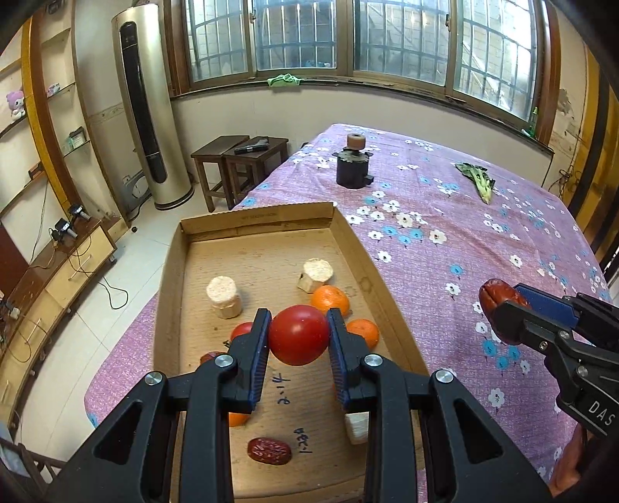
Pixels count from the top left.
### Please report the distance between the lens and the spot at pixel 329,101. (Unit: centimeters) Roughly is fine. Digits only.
117

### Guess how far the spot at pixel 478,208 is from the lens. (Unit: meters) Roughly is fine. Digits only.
0.36

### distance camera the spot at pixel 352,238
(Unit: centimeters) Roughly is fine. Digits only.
27

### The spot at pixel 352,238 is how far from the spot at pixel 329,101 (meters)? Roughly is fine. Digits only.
1.26

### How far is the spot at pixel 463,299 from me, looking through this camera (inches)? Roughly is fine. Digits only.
9

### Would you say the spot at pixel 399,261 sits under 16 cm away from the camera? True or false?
False.

